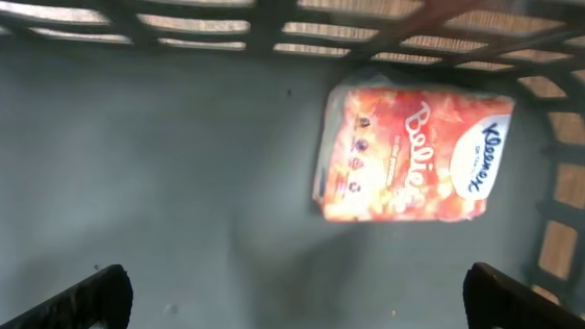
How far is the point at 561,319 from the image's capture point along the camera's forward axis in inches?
2.57

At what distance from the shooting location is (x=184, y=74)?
14.6cm

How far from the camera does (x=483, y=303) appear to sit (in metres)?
0.08

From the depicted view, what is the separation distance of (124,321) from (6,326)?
0.03 metres

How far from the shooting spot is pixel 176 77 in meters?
0.15

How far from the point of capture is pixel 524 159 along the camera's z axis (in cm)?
16.9

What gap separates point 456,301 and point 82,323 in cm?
18.6

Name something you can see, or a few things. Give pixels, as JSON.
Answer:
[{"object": "tissue pack", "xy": [411, 155]}]

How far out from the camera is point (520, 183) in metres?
0.17

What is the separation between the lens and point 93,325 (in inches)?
3.18

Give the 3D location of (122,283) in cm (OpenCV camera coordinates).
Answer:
(-4.6, 3.2, 9.2)

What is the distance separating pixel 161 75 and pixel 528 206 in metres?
0.19

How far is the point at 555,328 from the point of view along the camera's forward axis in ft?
0.21

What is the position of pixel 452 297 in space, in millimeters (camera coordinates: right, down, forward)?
(91, 75, 189)
